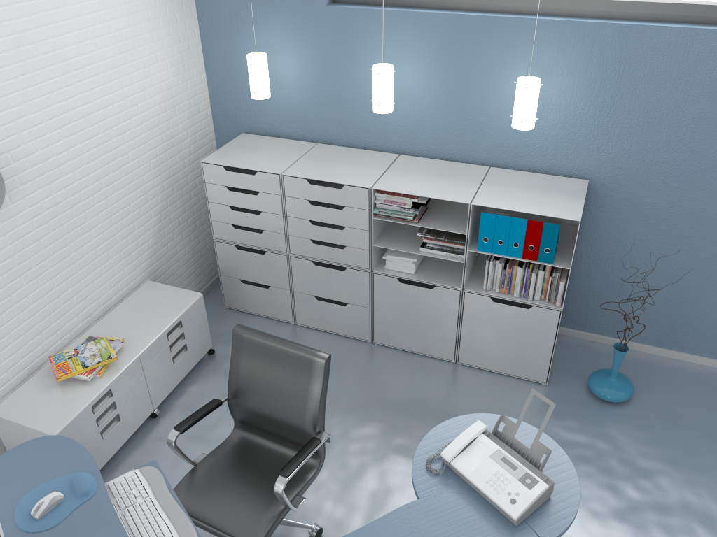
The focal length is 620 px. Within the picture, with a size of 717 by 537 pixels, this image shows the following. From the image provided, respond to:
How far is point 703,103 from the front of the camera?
319 cm

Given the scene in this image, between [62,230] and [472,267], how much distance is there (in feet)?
7.70

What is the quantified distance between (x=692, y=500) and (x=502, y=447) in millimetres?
1437

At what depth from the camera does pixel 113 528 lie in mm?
2166

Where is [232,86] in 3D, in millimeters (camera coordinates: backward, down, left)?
(-4190, -1231, 853)

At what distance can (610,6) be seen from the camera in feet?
10.5

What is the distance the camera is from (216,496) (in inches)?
104

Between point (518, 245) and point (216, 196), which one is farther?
point (216, 196)

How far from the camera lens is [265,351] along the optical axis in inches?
108

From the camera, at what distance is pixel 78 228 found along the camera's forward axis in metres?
3.41

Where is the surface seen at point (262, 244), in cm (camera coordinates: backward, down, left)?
(-407, -16, 63)

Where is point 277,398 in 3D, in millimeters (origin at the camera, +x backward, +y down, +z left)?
(-2758, 577, 359)

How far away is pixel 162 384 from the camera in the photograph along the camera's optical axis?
3.63 m

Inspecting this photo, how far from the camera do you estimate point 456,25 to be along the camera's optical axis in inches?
136

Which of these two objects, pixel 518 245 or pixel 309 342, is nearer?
pixel 518 245

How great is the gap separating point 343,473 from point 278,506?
0.73 m

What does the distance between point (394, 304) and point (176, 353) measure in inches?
53.6

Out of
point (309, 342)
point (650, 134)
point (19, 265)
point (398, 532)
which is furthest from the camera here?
point (309, 342)

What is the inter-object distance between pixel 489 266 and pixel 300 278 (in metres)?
1.26

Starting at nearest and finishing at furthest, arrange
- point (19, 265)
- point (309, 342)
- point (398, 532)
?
point (398, 532) < point (19, 265) < point (309, 342)

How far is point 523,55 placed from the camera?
3397 millimetres

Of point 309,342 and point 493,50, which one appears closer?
point 493,50

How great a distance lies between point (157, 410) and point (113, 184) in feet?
4.39
